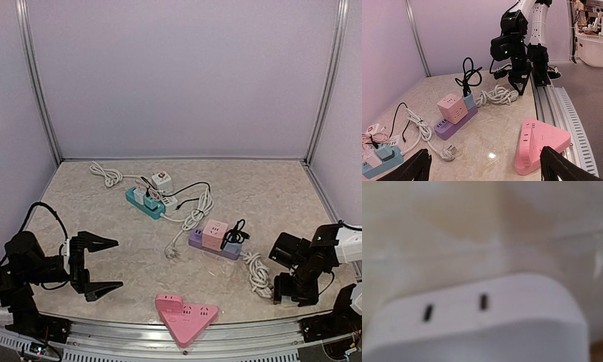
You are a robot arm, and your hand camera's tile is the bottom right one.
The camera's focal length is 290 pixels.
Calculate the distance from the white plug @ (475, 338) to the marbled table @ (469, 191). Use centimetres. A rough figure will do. 3 cm
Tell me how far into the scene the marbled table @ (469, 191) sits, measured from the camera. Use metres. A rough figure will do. 0.06 m
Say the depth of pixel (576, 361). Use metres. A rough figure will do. 0.06 m
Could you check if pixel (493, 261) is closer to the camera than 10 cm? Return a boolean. true
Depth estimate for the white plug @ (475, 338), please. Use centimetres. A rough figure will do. 6 cm
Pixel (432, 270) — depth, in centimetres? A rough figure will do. 7 cm
